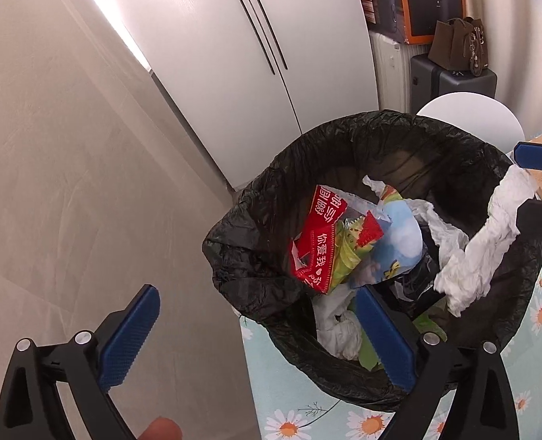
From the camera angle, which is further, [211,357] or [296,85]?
[296,85]

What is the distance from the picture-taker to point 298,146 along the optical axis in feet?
0.708

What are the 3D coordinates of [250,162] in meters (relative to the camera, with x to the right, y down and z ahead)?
(-0.114, -0.331, 1.376)

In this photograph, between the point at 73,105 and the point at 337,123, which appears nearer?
the point at 337,123

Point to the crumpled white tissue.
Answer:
[479,246]

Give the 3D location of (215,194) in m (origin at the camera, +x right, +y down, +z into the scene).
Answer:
(-0.248, -0.117, 1.080)

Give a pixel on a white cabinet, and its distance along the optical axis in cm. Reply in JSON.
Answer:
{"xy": [257, 40], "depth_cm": 83.4}

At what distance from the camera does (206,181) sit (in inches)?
40.23

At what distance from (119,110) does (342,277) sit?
0.684m

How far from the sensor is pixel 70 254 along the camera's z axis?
290 mm

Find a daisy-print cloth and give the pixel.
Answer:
(296, 428)

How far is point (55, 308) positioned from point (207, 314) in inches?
18.24

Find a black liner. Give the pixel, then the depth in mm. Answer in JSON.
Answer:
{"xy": [257, 246], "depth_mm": 165}

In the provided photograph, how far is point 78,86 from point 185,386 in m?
0.729

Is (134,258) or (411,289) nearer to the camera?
(411,289)

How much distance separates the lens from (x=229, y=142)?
1.230 meters

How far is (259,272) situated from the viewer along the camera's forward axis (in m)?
0.159

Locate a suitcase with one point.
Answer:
(451, 83)

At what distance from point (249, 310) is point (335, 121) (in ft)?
0.600

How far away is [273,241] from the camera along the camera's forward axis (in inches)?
7.73

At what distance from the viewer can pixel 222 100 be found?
1.037 metres

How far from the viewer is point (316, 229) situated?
0.736 ft
